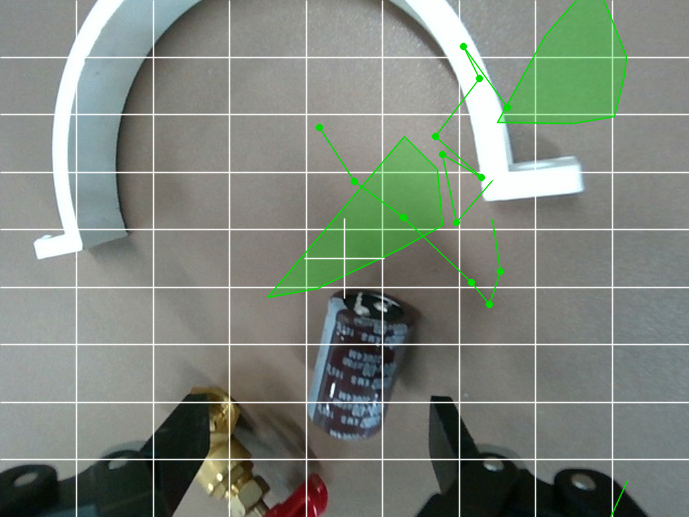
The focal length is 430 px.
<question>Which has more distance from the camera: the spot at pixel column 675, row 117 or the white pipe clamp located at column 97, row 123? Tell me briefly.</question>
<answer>I'd go with the white pipe clamp located at column 97, row 123.</answer>
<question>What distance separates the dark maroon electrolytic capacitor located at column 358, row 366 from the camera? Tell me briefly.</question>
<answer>About 0.142 m from the camera.</answer>
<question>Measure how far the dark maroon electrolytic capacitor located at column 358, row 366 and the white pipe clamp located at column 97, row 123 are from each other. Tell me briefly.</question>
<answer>About 0.132 m, straight-line.</answer>
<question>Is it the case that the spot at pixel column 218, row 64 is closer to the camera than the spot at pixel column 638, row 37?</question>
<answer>no</answer>
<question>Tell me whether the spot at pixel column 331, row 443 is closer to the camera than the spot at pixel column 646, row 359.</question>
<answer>no</answer>
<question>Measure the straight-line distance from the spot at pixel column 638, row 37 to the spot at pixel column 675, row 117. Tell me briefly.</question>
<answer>I'd say 0.026 m.</answer>
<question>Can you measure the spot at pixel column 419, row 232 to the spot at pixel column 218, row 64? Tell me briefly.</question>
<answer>My estimate is 0.096 m.</answer>
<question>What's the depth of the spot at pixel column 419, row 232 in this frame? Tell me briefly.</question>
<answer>About 0.153 m from the camera.</answer>
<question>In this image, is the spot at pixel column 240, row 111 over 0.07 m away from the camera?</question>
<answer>yes</answer>
